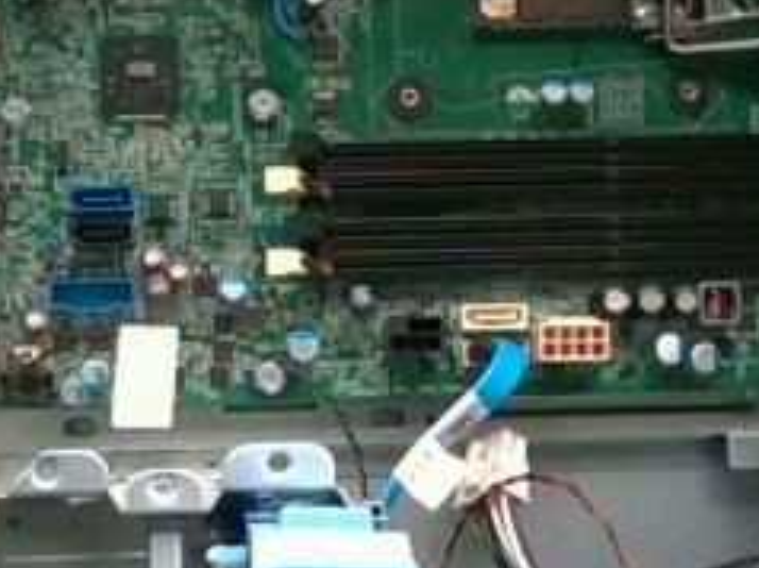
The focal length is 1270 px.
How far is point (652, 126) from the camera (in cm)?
33.8
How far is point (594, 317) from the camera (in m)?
0.334
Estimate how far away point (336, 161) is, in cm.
33.2
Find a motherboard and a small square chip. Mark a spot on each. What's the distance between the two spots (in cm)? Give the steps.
Motherboard: pixel (416, 23), depth ≈ 33.8 cm
Small square chip: pixel (141, 65), depth ≈ 33.7 cm
Difference across the image ≈ 7.4 cm
Depth difference = 33.8 - 33.7 = 0.1 cm
Straight-line distance = √(difference across the image² + depth difference²) = √(7.4² + 0.1²) = 7.4 cm
